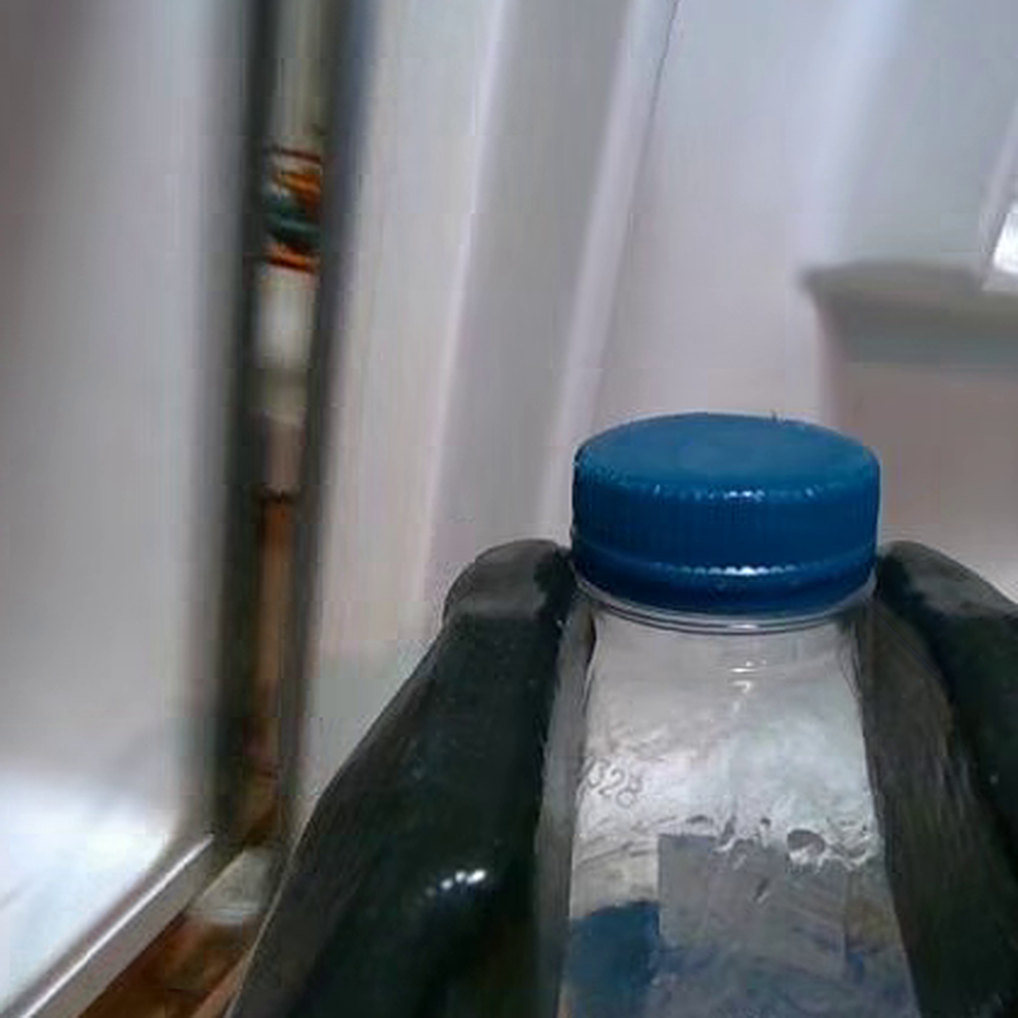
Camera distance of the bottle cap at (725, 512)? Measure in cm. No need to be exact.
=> I'd say 8 centimeters.
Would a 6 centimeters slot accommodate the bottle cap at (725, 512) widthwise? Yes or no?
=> Yes
